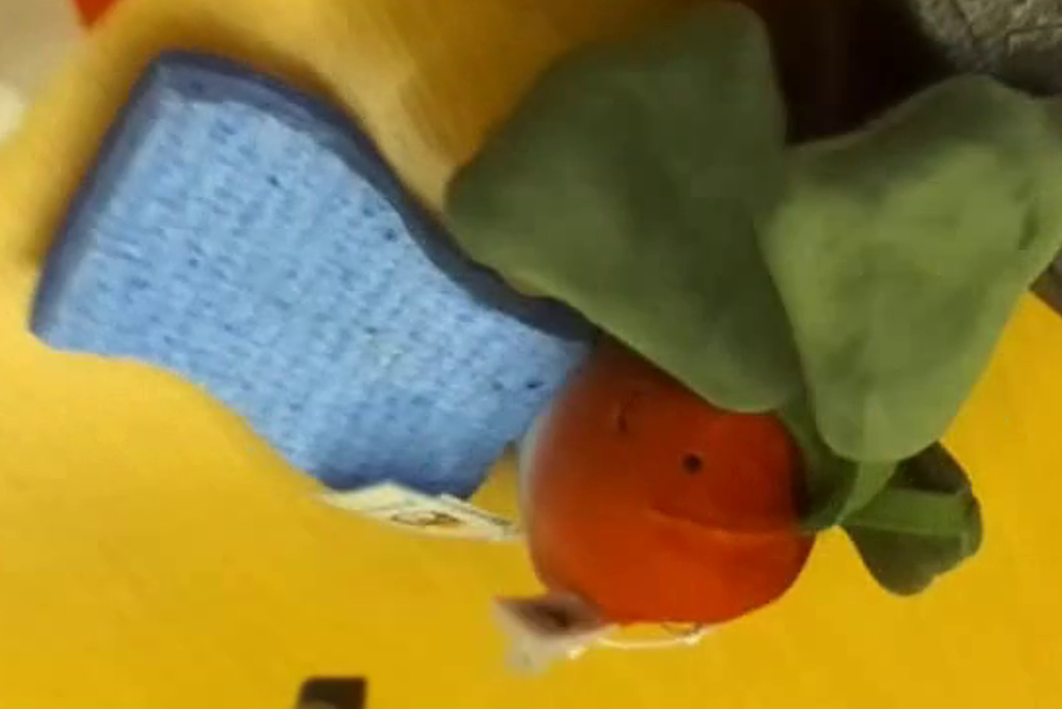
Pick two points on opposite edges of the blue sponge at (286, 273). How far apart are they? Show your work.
Physical size ≈ 11.4 cm
Edge pixels: (88, 166), (542, 411)
Size in pixels = √((542 - 88)² + (411 - 166)²) = 516 px
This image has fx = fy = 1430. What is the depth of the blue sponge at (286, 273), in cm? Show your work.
Depth = focal length · physical size / size in pixels = 1430 · 11.4 / 516 = 31.6 cm
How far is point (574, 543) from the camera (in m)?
0.310
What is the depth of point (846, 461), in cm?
28.1
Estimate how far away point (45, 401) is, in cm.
32.5
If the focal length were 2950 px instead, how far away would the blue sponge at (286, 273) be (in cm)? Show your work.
Depth = focal length · physical size / size in pixels = 2950 · 11.4 / 516 = 65.2 cm
